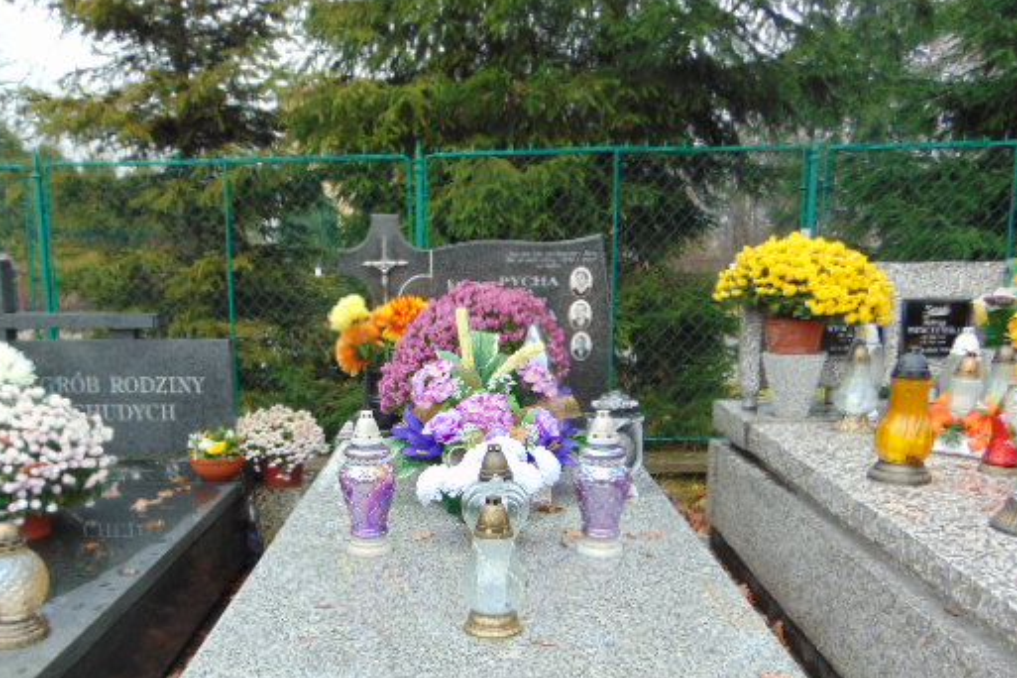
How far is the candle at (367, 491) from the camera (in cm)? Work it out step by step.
Opposite edges: (367, 410), (367, 554)
True size ≈ 32.4 cm
Size in the image = 554 − 410 = 144 px
Focal length ≈ 920 px
Depth = focal length × true size / size in the image = 920 × 32.4 / 144 = 207.0 cm
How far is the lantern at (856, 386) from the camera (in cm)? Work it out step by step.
Opposite edges: (857, 341), (857, 430)
True size ≈ 28.1 cm
Size in the image = 430 − 341 = 89 px
Depth = focal length × true size / size in the image = 920 × 28.1 / 89 = 290.5 cm
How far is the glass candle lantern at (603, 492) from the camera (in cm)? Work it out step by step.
Opposite edges: (603, 409), (603, 556)
True size ≈ 32.8 cm
Size in the image = 556 − 409 = 147 px
Depth = focal length × true size / size in the image = 920 × 32.8 / 147 = 205.3 cm
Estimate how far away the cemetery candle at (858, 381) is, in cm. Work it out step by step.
Opposite edges: (857, 341), (857, 430)
True size ≈ 27.8 cm
Size in the image = 430 − 341 = 89 px
Depth = focal length × true size / size in the image = 920 × 27.8 / 89 = 287.4 cm
